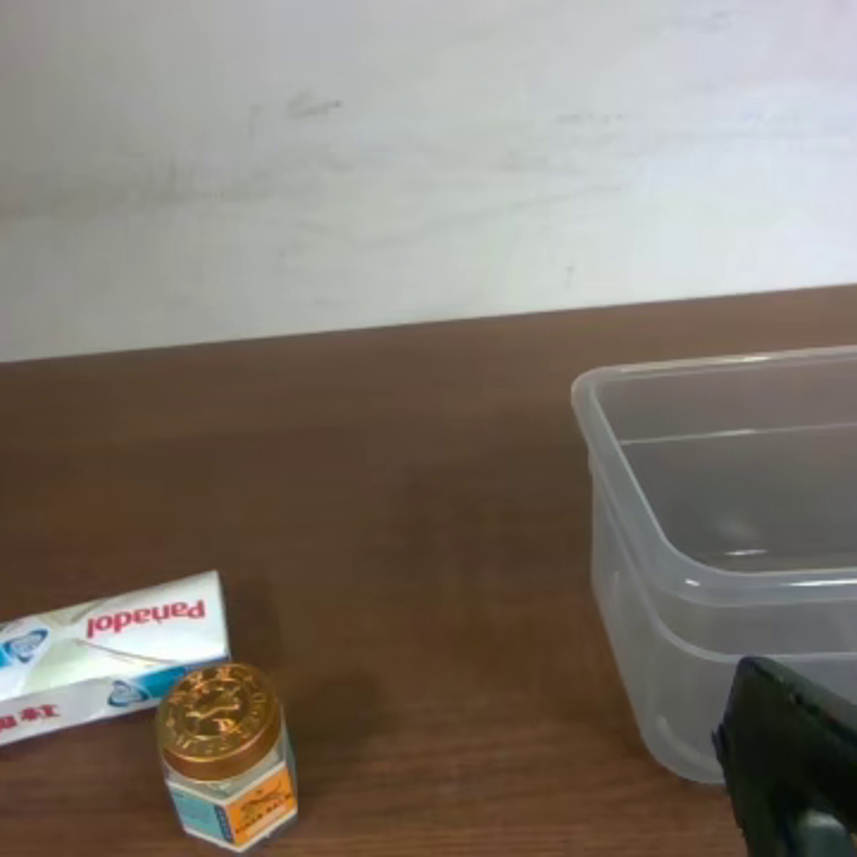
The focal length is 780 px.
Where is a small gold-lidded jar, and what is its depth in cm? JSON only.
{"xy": [220, 727], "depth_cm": 23.8}
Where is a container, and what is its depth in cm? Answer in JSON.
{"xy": [855, 496], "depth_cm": 32.4}
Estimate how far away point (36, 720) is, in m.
0.295
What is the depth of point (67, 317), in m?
0.630
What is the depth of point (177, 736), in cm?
23.8
